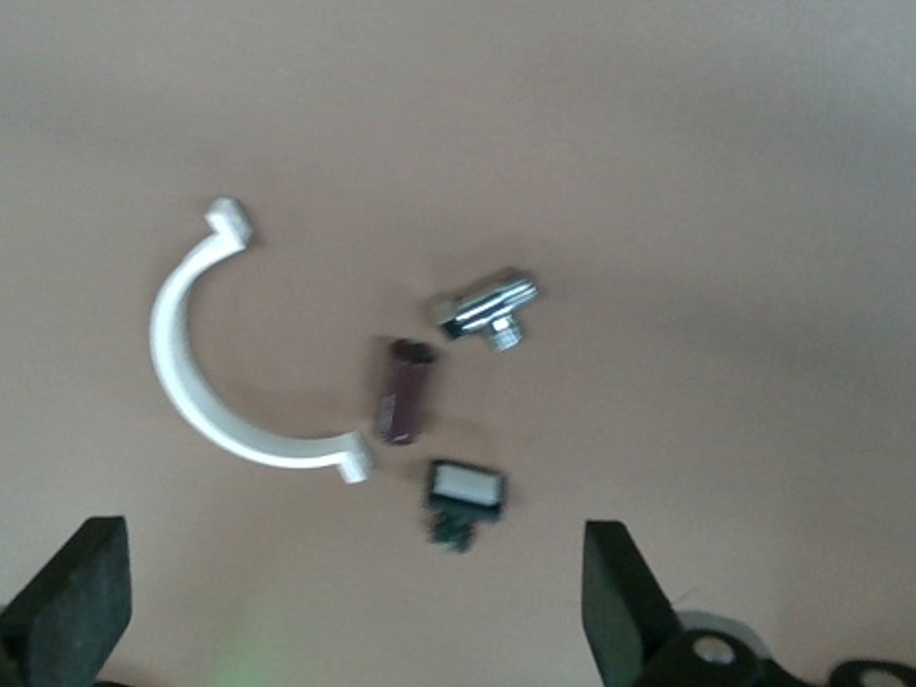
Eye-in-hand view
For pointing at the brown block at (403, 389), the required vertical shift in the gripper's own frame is down.
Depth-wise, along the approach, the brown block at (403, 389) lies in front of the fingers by 0.311 metres.
